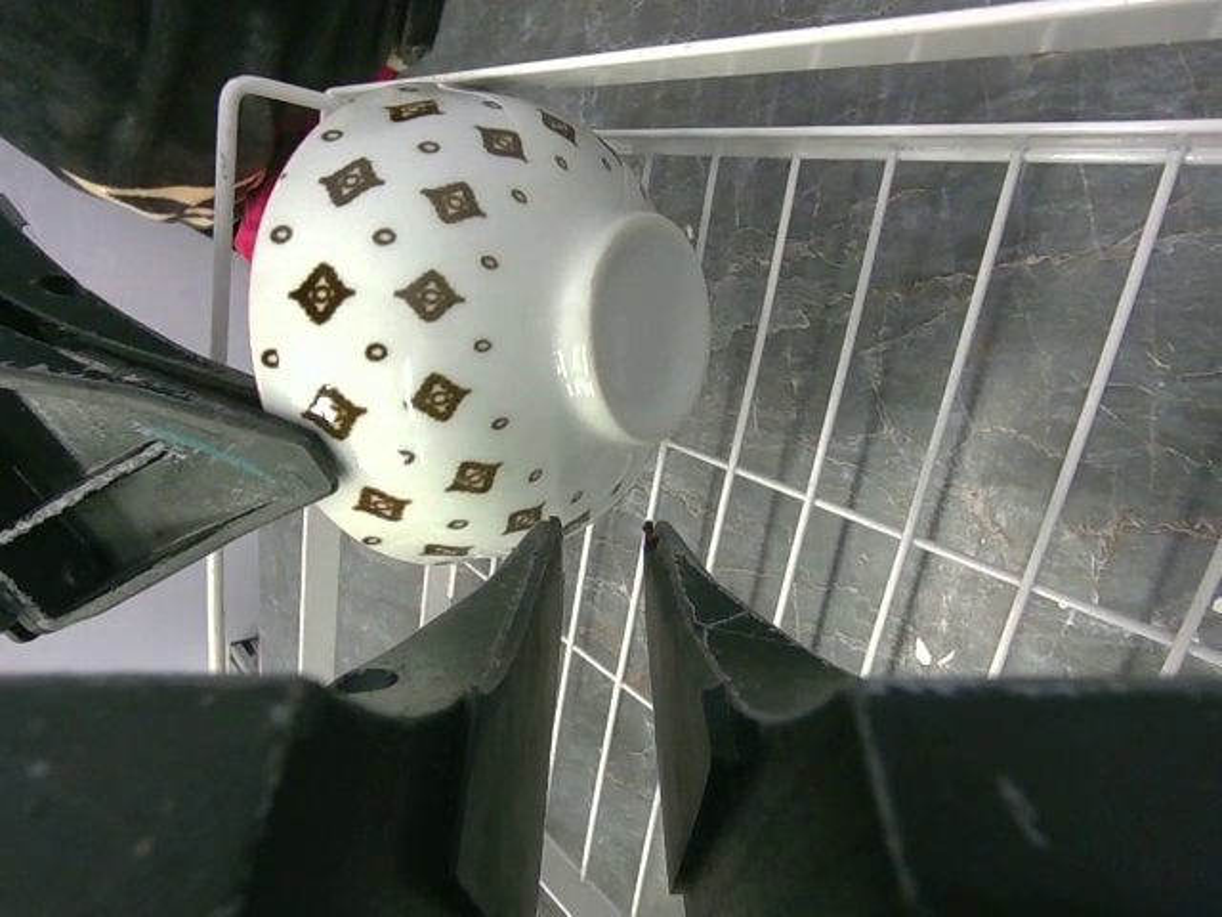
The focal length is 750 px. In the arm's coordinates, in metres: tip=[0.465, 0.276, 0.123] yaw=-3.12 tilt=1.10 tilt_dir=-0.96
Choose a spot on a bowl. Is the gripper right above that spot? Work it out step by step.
Bowl: at (482, 310)
Going straight down, the gripper lands at: (871, 502)
Error right in the image ≈ -0.004 m
Error up in the image ≈ 0.045 m
Image right, in the arm's axes = (cos(yaw), sin(yaw)) = (cos(-3.12), sin(-3.12)) = (-1.000, -0.022)
Image up, in the arm's axes = (-sin(yaw), cos(yaw)) = (0.022, -1.000)
Move = error right × image right + error up × image up = -0.004 × (-1.000, -0.022) + 0.045 × (0.022, -1.000) = (0.005, -0.045) m
New position = tip + move = (0.465, 0.276) + (0.005, -0.045) = (0.470, 0.231) m
Distance to move = √(0.005² + (-0.045)²) = 0.045 m
Lined up (within 0.02 m)? 0.045 ≥ 0.02, so no
